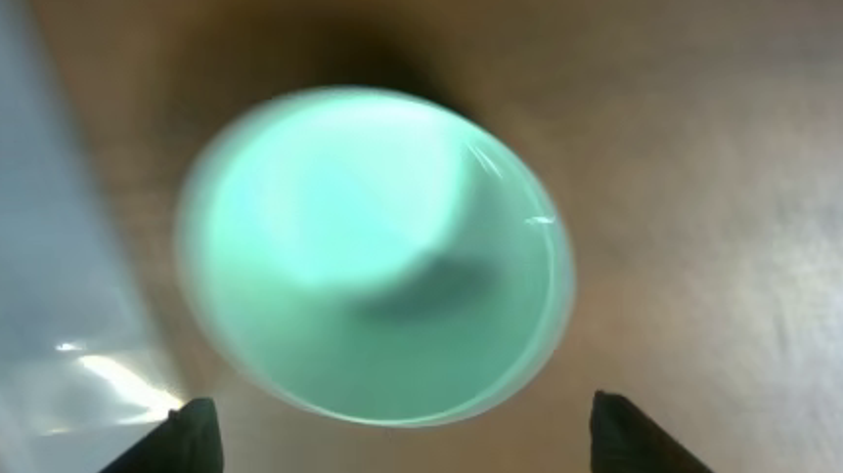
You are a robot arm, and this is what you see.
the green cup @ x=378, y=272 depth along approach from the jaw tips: 146 mm
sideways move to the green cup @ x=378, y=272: Left by 6 mm
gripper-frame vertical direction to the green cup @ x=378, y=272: Down
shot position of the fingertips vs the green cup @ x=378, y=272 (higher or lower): Lower
